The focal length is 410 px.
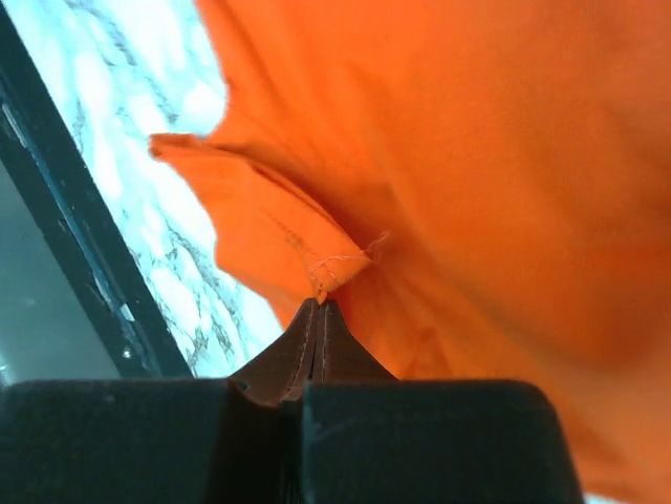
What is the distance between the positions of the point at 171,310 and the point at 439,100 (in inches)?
9.83

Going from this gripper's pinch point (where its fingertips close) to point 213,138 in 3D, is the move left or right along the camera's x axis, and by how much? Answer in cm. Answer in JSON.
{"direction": "left", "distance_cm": 5.5}

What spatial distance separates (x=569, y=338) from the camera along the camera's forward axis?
0.471ft

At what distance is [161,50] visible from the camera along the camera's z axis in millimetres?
214

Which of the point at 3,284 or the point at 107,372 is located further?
the point at 3,284

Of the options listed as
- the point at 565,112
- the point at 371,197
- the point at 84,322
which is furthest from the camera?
the point at 84,322

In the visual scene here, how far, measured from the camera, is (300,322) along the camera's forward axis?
11.8 cm

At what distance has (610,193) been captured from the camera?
5.05 inches

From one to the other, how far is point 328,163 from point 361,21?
0.06 metres

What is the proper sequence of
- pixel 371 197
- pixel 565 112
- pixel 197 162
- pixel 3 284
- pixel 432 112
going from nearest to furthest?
pixel 565 112
pixel 432 112
pixel 371 197
pixel 197 162
pixel 3 284

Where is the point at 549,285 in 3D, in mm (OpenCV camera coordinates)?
(73, 11, 142)

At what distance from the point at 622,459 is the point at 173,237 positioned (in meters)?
0.26

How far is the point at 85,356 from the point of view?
0.44 meters

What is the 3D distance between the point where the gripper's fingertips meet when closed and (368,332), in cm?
5.2

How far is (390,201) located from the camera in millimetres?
170

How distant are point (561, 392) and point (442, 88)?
4.77 inches

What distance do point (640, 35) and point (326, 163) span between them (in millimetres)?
113

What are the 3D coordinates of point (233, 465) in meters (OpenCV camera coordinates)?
(-0.011, 0.022, 0.042)

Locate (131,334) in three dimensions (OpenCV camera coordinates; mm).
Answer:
(-181, 70, 358)

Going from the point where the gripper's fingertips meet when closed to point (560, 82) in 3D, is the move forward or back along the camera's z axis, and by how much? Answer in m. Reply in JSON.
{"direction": "back", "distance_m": 0.023}

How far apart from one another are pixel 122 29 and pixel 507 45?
0.21 meters

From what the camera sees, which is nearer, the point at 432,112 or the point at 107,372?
the point at 432,112

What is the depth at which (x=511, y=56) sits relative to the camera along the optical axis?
0.13 m

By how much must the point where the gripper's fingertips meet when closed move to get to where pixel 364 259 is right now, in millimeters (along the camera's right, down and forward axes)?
(17, -17, 25)

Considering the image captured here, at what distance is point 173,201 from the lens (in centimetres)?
25.8

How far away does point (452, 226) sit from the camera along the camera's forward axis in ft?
0.49
